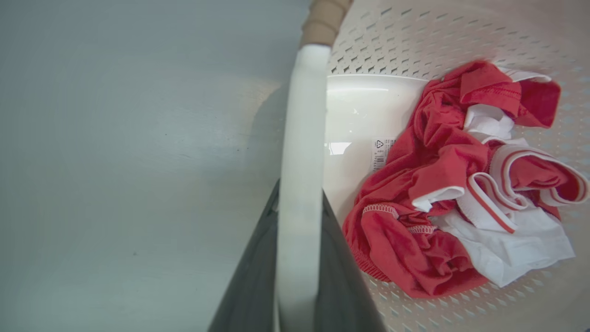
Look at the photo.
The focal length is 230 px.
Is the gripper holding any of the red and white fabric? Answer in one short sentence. No, the red and white fabric is lying in the basket, clear of the gripper.
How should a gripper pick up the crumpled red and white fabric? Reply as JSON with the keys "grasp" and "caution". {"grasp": "Pinch a raised fold of the fabric and lift it slowly", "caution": "Avoid snagging the basket or dragging other pieces out with it"}
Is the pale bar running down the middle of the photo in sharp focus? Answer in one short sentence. No, the pale bar in the middle looks blurry.
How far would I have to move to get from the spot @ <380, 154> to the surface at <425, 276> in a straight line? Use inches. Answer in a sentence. Measured in 3D, the distance from the spot @ <380, 154> to the surface at <425, 276> is 4.2 inches.
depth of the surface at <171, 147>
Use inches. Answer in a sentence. Relative to the camera, the surface at <171, 147> sits at a depth of 7.6 inches.
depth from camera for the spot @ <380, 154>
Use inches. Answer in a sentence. The estimated depth of the spot @ <380, 154> from the camera is 8.1 inches.
